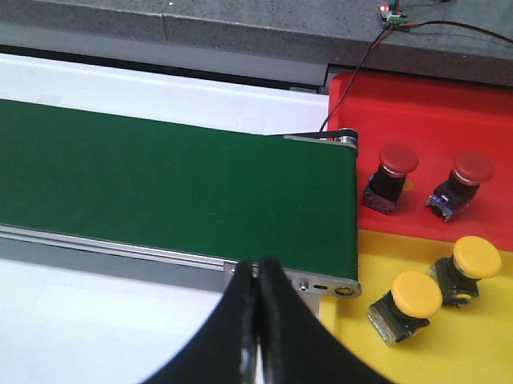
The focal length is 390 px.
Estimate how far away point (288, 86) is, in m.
0.577
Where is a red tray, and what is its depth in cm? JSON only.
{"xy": [444, 119], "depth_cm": 53.7}
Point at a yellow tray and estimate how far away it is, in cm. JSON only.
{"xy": [466, 347], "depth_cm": 34.9}
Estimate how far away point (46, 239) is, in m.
0.342
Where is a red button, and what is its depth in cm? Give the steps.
Position in the image: (397, 158)
Opposite edges: (379, 159), (418, 159)
Span in the image = 418 - 379 = 39 px
Physical span ≈ 3.7 cm
Distance from the camera = focal length × physical span / span in the image = 390 × 3.7 / 39 = 37.0 cm
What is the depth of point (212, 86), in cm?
57.3
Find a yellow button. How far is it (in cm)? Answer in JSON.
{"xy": [415, 292], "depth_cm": 30.2}
